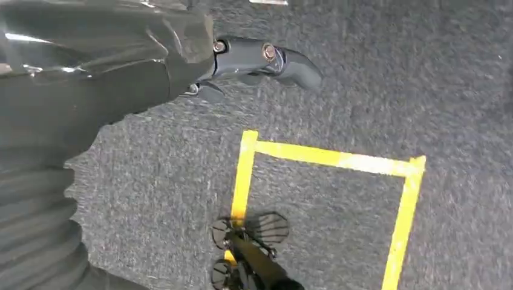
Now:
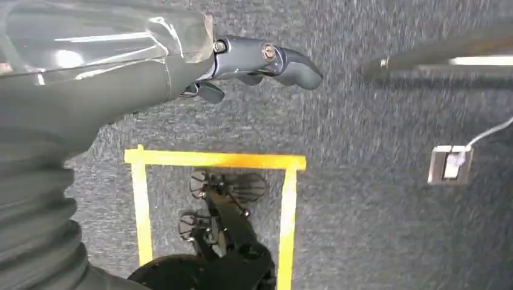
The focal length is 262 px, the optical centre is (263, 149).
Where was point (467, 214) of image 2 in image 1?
out of view
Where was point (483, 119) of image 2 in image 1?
out of view
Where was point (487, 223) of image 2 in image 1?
out of view
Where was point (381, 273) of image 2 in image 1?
out of view
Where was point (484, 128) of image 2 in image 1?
out of view
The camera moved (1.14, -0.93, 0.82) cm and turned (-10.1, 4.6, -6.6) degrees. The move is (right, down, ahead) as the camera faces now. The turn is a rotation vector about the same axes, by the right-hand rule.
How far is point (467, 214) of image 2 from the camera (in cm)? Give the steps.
In image 1: out of view, so can't triangulate
Depth ≈ 44.5 cm
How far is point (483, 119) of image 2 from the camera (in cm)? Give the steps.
In image 1: out of view, so can't triangulate
Depth ≈ 41.8 cm
